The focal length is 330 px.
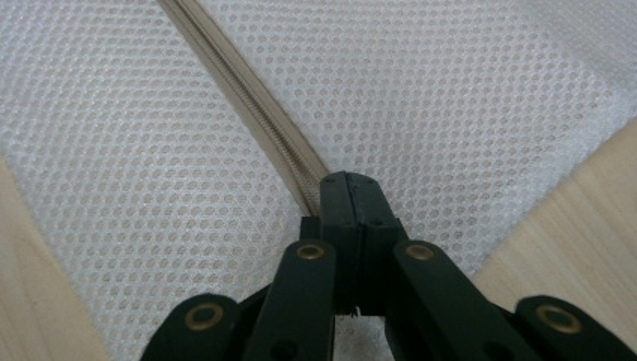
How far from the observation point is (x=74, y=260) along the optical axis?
114mm

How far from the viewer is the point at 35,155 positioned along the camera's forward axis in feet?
0.388

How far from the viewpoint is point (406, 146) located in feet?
0.342

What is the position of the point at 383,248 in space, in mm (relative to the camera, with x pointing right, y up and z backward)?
(14, -15, -71)

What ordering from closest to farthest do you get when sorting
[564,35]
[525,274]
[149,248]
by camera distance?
[149,248], [525,274], [564,35]

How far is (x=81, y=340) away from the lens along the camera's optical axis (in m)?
0.110

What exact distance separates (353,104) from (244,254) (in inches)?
2.63

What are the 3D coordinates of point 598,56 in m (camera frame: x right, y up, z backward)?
(0.117, 0.051, -0.135)

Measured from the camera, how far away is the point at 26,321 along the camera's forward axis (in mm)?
110

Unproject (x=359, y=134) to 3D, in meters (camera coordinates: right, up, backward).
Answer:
(0.014, 0.015, -0.106)

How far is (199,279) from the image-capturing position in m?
0.093

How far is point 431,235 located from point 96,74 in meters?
0.131

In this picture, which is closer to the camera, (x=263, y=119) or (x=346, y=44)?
(x=263, y=119)

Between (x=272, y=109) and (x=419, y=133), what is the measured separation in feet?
0.161

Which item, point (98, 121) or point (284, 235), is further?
point (98, 121)

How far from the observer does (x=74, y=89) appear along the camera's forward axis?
12.3 cm

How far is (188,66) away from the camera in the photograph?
0.110 m

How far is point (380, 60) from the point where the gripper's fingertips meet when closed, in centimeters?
5.7

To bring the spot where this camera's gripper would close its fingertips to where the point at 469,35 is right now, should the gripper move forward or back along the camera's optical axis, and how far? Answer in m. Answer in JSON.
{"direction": "forward", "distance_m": 0.023}

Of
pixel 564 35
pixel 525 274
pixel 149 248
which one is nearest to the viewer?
pixel 149 248

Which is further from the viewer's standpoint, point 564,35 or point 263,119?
point 564,35

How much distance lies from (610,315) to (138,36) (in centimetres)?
19.3

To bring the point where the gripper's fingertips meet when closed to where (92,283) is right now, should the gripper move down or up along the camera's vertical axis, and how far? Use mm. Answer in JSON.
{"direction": "down", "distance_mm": 29}

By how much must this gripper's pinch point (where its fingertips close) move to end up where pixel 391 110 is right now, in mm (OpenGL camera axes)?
(19, 33, -11)

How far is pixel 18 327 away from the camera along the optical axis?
0.109 m

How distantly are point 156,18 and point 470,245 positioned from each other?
0.445 feet

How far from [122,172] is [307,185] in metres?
0.068
